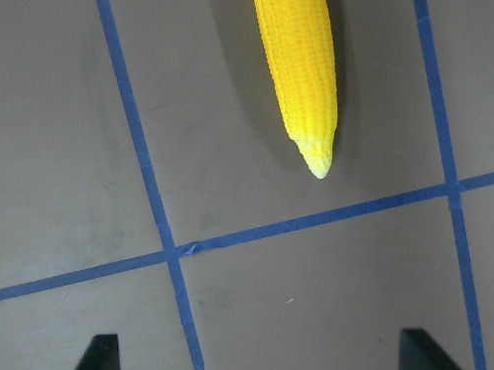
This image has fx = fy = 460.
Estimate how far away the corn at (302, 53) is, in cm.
31.4
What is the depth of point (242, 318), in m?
0.389
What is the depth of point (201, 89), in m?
0.358
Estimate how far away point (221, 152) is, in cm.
36.6
